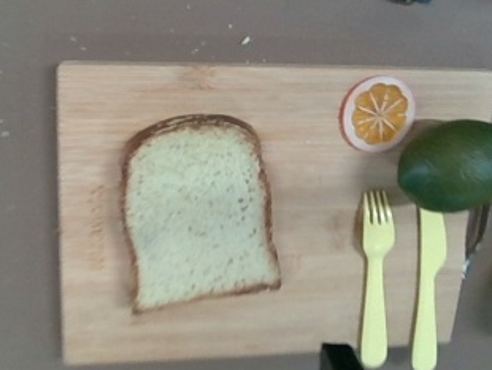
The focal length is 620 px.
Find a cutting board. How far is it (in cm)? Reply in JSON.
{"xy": [318, 175], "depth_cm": 46.4}
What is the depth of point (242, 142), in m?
0.444
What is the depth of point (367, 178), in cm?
47.0
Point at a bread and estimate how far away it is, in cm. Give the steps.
Pixel: (194, 178)
Edges: (124, 218), (271, 200)
Span in pixels = sqrt((271 - 124)^2 + (218 - 200)^2) = 148 px
True span: about 11.0 cm
Depth = focal length * true span / span in pixels = 620 * 11.0 / 148 = 46.1 cm
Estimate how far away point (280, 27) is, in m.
0.445
